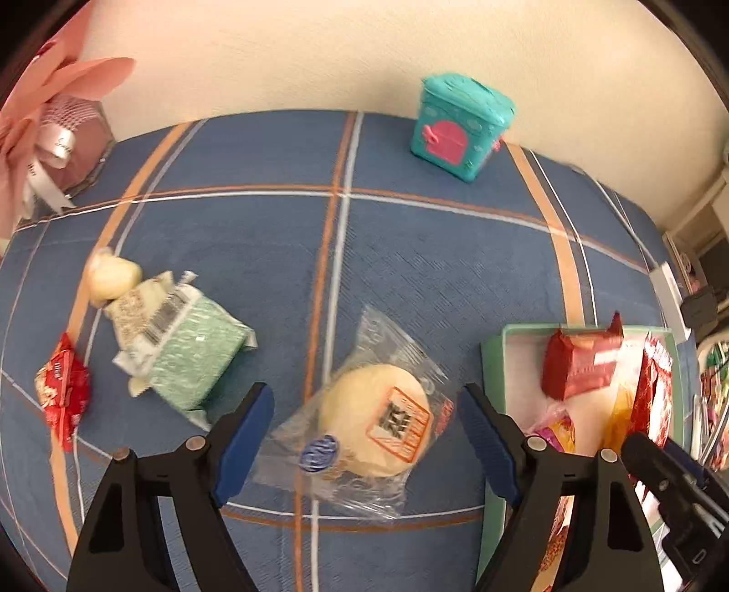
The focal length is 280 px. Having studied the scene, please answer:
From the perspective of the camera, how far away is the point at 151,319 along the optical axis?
0.382 feet

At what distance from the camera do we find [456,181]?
0.765 feet

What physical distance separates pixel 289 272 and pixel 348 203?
0.07m

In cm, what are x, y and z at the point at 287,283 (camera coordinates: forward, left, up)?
(17.6, 4.9, 1.9)

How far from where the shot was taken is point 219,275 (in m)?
0.17

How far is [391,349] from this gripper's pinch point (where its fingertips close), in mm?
26

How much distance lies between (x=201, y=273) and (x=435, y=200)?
0.636 ft

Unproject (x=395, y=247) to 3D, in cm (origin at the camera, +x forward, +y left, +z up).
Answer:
(19.3, -2.3, 4.6)

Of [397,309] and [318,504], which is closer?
[318,504]

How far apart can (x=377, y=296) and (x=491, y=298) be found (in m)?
0.08

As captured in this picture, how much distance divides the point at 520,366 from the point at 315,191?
202 mm

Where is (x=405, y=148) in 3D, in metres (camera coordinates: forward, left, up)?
(0.245, -0.043, 0.165)

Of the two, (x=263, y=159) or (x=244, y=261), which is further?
(x=263, y=159)

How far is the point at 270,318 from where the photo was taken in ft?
0.55

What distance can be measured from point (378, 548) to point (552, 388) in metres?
0.15

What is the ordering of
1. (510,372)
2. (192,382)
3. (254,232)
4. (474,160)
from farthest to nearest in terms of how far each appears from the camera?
(474,160) → (254,232) → (510,372) → (192,382)

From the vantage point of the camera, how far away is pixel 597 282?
0.681ft

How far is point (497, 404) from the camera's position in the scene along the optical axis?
0.467 feet

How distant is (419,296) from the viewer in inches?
7.16

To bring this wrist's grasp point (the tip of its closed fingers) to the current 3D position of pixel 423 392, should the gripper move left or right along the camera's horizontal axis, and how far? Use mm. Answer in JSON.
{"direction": "right", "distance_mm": 29}

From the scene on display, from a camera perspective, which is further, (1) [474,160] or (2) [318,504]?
(1) [474,160]

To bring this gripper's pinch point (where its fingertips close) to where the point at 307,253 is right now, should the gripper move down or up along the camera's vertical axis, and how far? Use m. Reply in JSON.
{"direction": "up", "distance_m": 0.075}

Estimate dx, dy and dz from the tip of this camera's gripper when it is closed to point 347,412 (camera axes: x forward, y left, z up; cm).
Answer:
(-2.1, 0.6, -0.6)

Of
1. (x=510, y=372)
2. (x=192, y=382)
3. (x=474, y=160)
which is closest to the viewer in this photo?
(x=192, y=382)

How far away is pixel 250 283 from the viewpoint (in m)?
0.17

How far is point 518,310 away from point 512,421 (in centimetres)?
13.2

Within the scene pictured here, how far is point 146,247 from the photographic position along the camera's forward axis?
0.18 m
